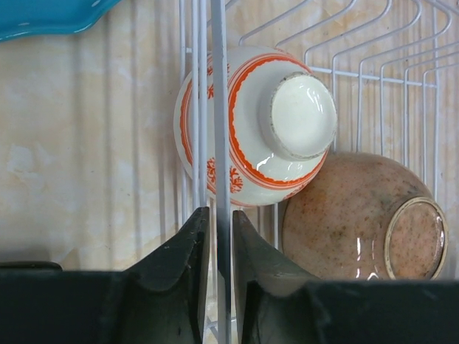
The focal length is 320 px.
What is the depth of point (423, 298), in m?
0.032
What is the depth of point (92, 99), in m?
0.214
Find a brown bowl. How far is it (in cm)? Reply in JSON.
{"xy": [366, 229], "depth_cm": 20.6}
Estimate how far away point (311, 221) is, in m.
0.225
